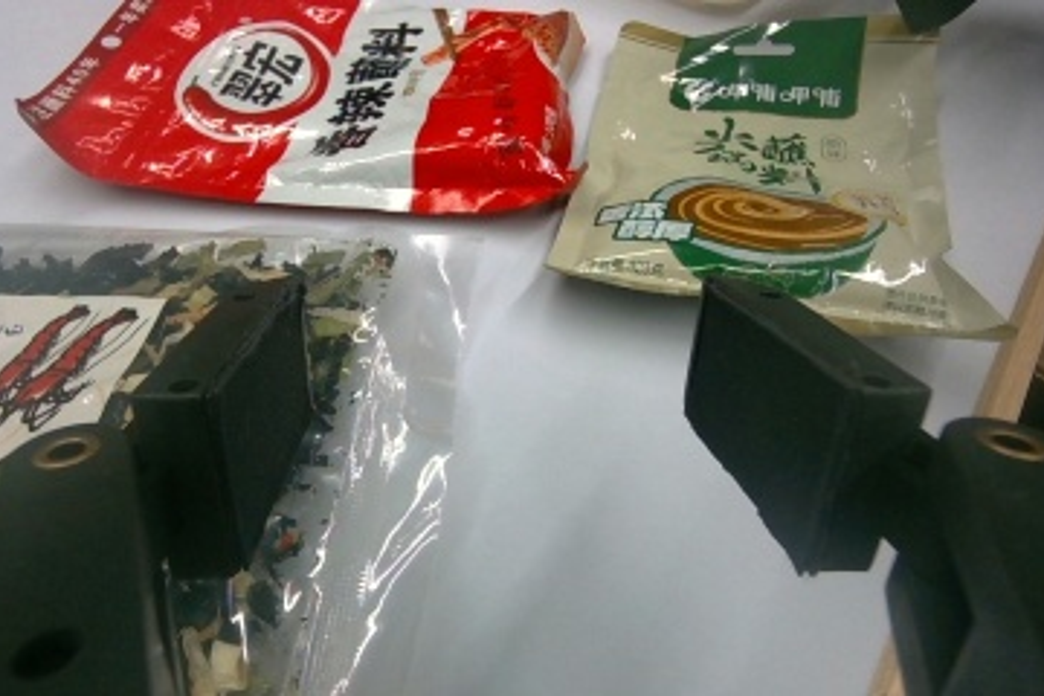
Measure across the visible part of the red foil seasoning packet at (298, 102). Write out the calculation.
True size ≈ 21.1 cm
Edge pixels: (45, 88), (569, 117)
Size in the image = √((569 − 45)² + (117 − 88)²) = 525 px
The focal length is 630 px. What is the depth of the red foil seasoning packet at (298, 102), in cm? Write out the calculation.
Depth = focal length × true size / size in the image = 630 × 21.1 / 525 = 25.3 cm
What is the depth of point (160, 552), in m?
0.064
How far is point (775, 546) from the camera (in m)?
0.158
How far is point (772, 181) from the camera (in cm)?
23.0
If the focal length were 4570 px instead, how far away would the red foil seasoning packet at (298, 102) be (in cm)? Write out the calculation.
Depth = focal length × true size / size in the image = 4570 × 21.1 / 525 = 183.7 cm
